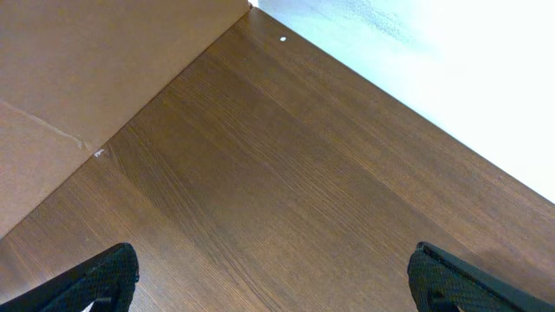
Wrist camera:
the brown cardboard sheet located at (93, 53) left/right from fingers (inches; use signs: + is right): -10.3
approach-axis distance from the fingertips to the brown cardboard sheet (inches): 13.6
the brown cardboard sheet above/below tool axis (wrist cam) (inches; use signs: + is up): 1.2
